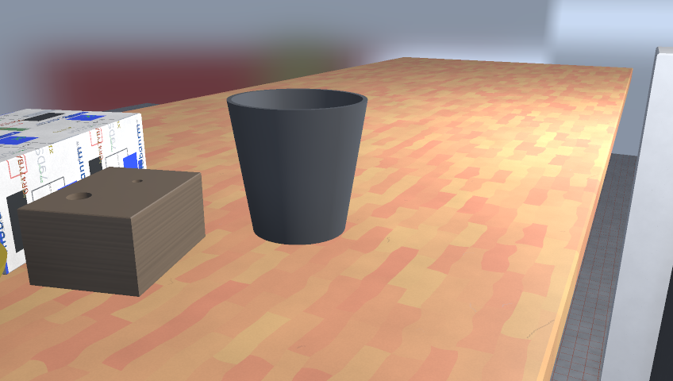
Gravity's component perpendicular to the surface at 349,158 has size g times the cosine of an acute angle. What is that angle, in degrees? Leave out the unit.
81

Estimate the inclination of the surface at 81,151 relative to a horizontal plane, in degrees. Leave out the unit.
90

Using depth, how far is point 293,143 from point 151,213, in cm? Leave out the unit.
8.7

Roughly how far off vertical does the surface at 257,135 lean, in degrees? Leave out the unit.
9

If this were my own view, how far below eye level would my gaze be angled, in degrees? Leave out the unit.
18

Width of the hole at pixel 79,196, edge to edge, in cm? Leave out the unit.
1.3

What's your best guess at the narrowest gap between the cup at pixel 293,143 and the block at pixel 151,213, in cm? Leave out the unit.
2.5

